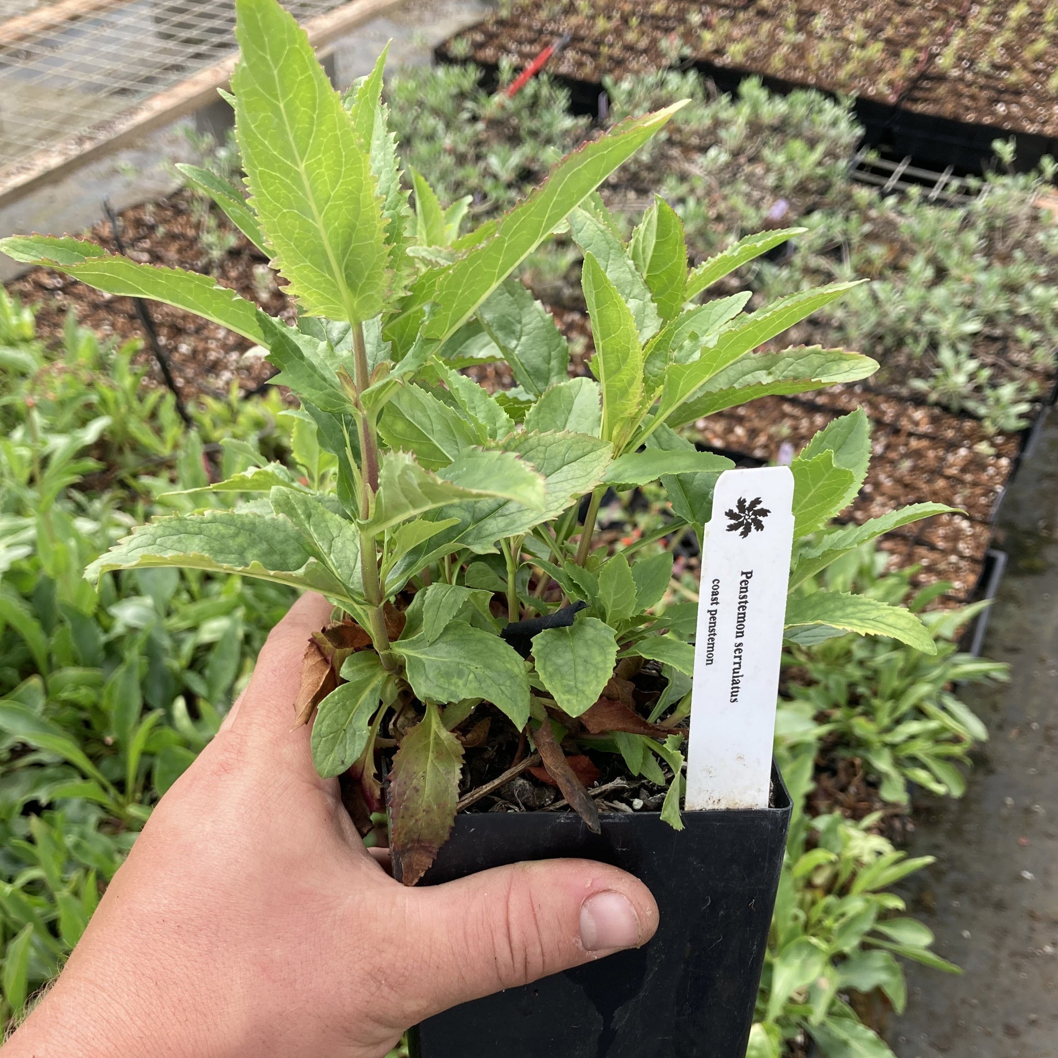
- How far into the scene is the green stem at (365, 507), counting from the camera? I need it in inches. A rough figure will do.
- 13 inches
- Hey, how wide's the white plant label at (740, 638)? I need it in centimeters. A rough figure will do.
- 2 centimeters
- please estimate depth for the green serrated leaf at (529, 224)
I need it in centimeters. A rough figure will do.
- 29 centimeters
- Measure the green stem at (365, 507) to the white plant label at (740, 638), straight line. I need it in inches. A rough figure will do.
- 3 inches
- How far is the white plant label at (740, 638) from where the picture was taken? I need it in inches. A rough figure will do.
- 13 inches
